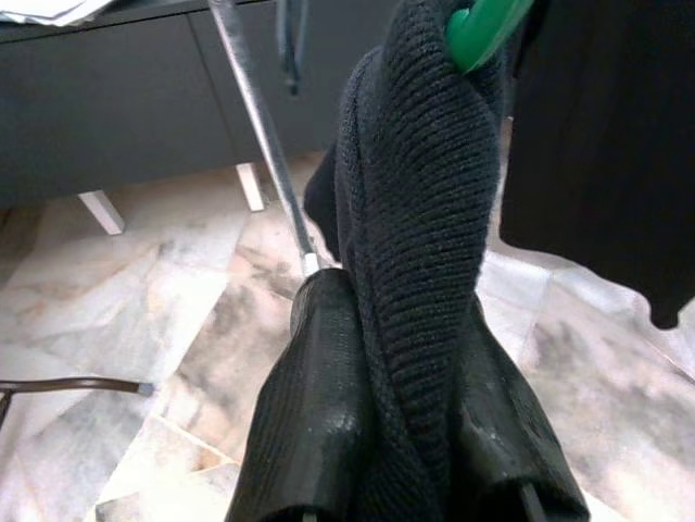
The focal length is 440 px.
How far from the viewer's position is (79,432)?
0.83 m

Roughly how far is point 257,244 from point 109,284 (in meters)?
0.37

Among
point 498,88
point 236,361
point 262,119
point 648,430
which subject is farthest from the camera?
point 236,361

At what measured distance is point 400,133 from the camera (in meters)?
0.06

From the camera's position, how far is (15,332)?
0.99 m

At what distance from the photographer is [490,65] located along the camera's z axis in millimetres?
60

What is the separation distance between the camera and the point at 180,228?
1.16m

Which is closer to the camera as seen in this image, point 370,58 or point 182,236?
point 370,58

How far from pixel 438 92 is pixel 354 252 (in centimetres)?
2.6

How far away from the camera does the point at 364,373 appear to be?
60mm

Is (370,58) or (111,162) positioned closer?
(370,58)

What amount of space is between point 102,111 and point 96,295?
0.45 meters

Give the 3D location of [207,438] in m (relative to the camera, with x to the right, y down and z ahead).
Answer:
(-0.264, 0.329, 0.794)

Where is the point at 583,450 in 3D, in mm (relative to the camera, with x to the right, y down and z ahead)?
(385, 320, 725)

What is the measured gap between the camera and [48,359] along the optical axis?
36.85 inches

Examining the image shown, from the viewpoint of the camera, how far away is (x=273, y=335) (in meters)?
0.92

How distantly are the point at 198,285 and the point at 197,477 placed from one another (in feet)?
1.42

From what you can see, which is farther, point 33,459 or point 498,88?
point 33,459

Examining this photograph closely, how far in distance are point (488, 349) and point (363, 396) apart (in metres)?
0.02

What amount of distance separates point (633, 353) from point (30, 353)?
1.24 metres

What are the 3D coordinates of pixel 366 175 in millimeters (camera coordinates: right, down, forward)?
(2, -13, 68)

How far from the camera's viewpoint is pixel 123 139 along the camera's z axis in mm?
871

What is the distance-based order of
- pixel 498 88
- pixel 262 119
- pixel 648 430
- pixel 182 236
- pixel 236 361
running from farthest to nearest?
pixel 182 236 > pixel 236 361 > pixel 648 430 > pixel 262 119 > pixel 498 88
